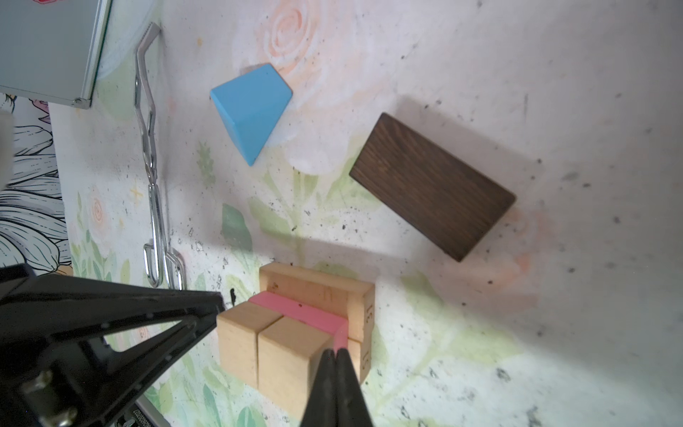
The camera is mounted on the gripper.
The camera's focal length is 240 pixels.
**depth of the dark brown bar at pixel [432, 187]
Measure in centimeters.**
Roughly 9.4 cm.

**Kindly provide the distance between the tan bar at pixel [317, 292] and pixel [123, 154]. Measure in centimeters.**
Roughly 29.2 cm.

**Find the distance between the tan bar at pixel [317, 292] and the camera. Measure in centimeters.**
Roughly 13.2 cm.

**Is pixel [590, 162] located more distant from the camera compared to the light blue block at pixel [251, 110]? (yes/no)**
No.

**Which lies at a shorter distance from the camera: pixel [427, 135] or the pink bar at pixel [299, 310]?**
Pixel [427, 135].

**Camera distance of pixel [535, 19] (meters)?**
Roughly 0.084 m.

